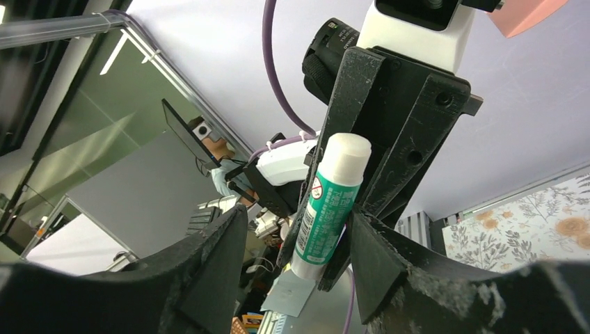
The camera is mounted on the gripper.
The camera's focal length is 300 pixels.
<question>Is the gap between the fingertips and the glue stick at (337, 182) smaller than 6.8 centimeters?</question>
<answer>yes</answer>
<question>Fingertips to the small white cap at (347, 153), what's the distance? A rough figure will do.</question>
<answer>4 centimeters away.</answer>
